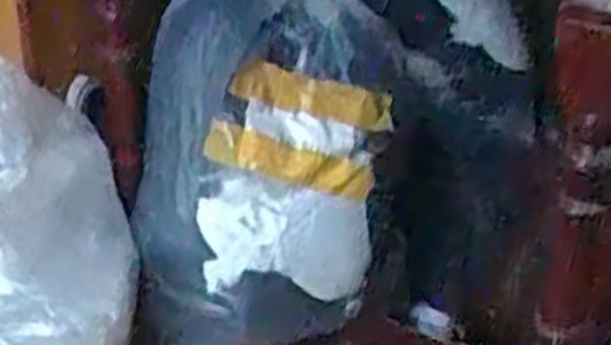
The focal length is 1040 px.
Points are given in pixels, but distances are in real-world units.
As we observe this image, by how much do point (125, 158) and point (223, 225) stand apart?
0.202 m

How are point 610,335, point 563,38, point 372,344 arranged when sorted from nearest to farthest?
point 563,38
point 610,335
point 372,344

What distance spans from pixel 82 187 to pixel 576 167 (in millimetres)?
779

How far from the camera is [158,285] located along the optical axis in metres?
1.804

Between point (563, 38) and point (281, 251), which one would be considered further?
point (281, 251)

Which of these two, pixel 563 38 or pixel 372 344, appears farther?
pixel 372 344

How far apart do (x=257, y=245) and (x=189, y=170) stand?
6.73 inches

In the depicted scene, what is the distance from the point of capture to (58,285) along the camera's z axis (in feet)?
5.198

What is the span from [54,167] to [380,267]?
580 millimetres

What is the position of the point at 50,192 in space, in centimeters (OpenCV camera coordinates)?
(-41.0, 3.3, 166.2)

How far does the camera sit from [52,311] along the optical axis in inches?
61.69

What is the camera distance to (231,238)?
174.4 centimetres

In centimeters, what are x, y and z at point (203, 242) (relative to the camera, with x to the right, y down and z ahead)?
(-17.2, 11.7, 174.5)

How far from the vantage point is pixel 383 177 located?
176.2 cm

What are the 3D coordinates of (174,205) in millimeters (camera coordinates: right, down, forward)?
(-217, 55, 1718)

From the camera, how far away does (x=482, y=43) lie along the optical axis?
2067 millimetres

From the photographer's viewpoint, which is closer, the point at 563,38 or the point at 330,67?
the point at 563,38

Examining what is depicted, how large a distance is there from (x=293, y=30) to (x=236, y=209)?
1.045ft

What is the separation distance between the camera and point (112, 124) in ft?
5.694

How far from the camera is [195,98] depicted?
5.590 ft

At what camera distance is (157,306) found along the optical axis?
181.3cm

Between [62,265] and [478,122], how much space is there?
0.735 m

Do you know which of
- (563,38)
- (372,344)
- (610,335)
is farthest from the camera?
(372,344)
